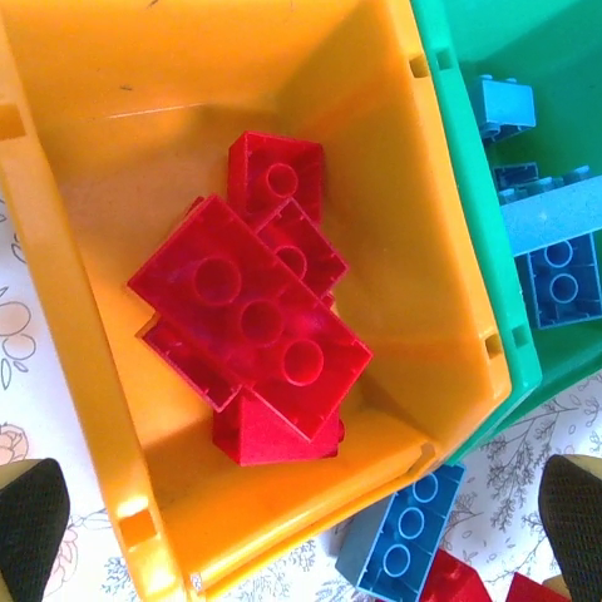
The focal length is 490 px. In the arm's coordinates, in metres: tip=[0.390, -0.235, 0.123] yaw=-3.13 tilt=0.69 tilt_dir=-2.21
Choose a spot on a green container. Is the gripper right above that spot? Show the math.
Green container: pixel (464, 187)
Spot straight below the gripper: (180, 412)
Offset right in the picture ≈ 0.068 m
Offset up in the picture ≈ 0.073 m
Picture right, in the arm's axes = (cos(yaw), sin(yaw)) = (cos(-3.13), sin(-3.13)) = (-1.000, -0.012)
Picture up, in the arm's axes = (-sin(yaw), cos(yaw)) = (0.012, -1.000)
Move = offset right · picture right + offset up · picture up = 0.068 · (-1.000, -0.012) + 0.073 · (0.012, -1.000) = (-0.067, -0.074) m
Target = tip + move = (0.390, -0.235) + (-0.067, -0.074) = (0.323, -0.309) m
Distance to move = √((-0.067)² + (-0.074)²) = 0.100 m
Lined up (within 0.02 m)? 0.100 ≥ 0.02, so no
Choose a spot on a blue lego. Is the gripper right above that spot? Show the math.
Blue lego: pixel (403, 541)
Spot straight below the gripper: (180, 412)
Offset right in the picture ≈ 0.091 m
Offset up in the picture ≈ -0.059 m
Picture right, in the arm's axes = (cos(yaw), sin(yaw)) = (cos(-3.13), sin(-3.13)) = (-1.000, -0.012)
Picture up, in the arm's axes = (-sin(yaw), cos(yaw)) = (0.012, -1.000)
Move = offset right · picture right + offset up · picture up = 0.091 · (-1.000, -0.012) + (-0.059) · (0.012, -1.000) = (-0.092, 0.058) m
Target = tip + move = (0.390, -0.235) + (-0.092, 0.058) = (0.298, -0.177) m
Distance to move = √((-0.092)² + 0.058²) = 0.109 m
Lined up (within 0.02 m)? 0.109 ≥ 0.02, so no
